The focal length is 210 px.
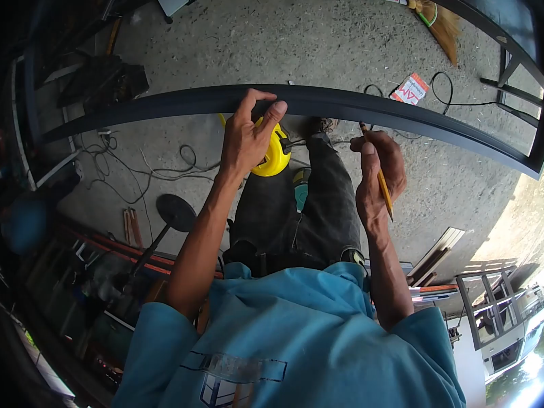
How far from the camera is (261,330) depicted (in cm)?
20.3

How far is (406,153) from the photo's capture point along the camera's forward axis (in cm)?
99.0

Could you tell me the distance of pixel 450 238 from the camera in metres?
1.26

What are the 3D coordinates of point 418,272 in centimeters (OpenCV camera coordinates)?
(139.5, 67.6, 156.0)

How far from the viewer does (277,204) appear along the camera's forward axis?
1.706ft

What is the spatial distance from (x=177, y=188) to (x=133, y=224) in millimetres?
887

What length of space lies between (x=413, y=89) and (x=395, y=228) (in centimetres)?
97.1

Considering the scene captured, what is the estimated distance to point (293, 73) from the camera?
2.887ft

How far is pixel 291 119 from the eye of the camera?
1.09m

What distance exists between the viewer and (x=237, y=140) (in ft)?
0.85

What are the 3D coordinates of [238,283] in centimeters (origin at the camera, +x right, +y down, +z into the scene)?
(-5.8, 13.5, 33.5)

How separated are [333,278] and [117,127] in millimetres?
1680

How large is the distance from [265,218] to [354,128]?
2.679ft

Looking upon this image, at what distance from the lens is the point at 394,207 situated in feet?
3.94

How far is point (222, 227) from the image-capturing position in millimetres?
300

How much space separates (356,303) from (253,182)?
406 mm

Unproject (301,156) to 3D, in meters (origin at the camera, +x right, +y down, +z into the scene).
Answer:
(0.167, -0.269, 1.159)
